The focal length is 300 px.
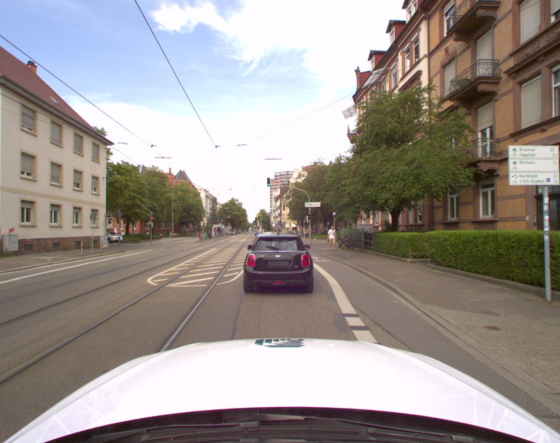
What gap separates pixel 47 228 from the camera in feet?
68.4

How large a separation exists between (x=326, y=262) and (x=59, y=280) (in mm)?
10326

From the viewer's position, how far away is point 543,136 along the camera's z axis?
12041 millimetres

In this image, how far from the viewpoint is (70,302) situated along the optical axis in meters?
6.63

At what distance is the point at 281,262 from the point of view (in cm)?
682

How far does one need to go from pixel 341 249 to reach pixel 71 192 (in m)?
21.7

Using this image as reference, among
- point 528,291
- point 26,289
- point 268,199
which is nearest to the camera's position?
point 528,291

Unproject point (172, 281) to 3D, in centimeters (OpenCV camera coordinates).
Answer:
(-342, 186, 939)

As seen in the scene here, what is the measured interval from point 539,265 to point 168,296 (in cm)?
810

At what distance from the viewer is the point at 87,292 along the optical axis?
764 centimetres

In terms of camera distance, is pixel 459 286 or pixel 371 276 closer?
pixel 459 286

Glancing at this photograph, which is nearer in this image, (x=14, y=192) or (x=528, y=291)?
(x=528, y=291)

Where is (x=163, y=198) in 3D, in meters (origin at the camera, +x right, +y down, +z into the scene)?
(-25.88, -5.01, 65.68)

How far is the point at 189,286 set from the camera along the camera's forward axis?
8.42 metres

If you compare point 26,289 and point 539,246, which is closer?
point 539,246

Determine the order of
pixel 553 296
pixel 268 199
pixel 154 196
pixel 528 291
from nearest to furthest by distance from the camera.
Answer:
pixel 553 296
pixel 528 291
pixel 154 196
pixel 268 199

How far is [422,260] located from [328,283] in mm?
5727

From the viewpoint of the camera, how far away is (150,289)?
317 inches

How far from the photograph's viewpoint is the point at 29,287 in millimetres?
8576

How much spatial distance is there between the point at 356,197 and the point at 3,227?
65.9ft

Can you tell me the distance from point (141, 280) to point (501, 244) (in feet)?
32.9

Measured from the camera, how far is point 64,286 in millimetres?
8574

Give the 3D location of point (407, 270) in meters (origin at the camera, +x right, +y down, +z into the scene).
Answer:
(4.40, 1.66, 10.35)
